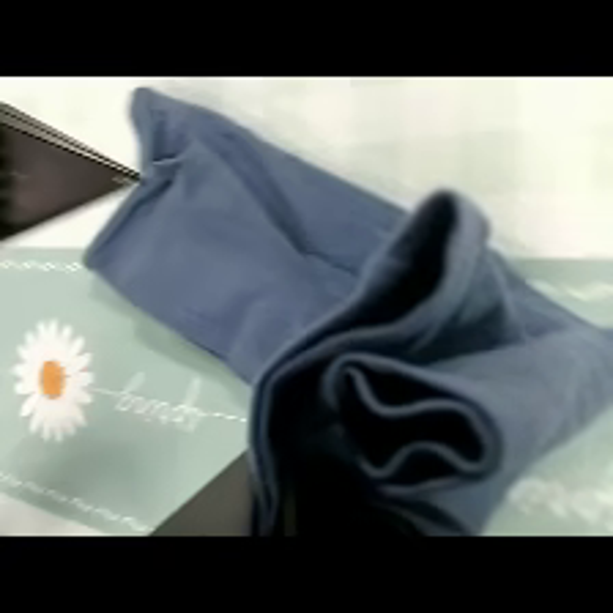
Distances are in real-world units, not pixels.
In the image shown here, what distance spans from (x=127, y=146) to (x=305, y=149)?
181 millimetres

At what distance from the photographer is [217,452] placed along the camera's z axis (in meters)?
0.49

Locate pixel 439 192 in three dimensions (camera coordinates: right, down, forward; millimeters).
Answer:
(111, -94, 401)

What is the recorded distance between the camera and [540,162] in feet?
1.26

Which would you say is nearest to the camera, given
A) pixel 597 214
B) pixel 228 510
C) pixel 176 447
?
pixel 228 510

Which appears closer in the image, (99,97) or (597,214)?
(597,214)

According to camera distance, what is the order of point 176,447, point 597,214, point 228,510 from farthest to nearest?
1. point 176,447
2. point 597,214
3. point 228,510

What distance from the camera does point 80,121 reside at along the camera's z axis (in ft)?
1.95

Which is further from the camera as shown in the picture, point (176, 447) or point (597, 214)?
point (176, 447)

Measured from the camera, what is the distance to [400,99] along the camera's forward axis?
1.410 feet

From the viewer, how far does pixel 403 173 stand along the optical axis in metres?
0.43

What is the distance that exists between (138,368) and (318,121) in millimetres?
253

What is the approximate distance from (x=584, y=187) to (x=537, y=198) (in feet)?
0.08

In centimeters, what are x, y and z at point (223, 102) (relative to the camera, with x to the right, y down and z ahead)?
(-3.5, -19.2, 50.5)

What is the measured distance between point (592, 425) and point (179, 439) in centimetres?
30.4

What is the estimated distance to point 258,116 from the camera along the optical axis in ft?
1.60

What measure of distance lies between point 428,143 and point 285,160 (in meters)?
0.11

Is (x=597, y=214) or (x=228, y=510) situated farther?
(x=597, y=214)

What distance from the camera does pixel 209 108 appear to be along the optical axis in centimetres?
51.4

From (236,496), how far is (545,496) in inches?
11.59

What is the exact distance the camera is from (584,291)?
37.0 centimetres

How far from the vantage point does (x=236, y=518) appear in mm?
140

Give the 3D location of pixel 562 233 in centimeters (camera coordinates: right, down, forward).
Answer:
(17.8, -6.4, 37.8)
